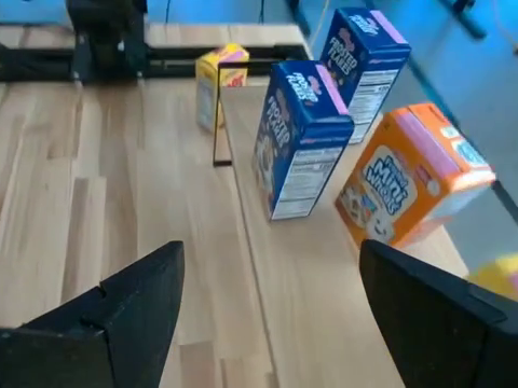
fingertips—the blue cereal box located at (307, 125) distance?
Around 138 millimetres.

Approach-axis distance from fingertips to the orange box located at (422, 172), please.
Around 126 millimetres.

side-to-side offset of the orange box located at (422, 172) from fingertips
Right 108 millimetres.

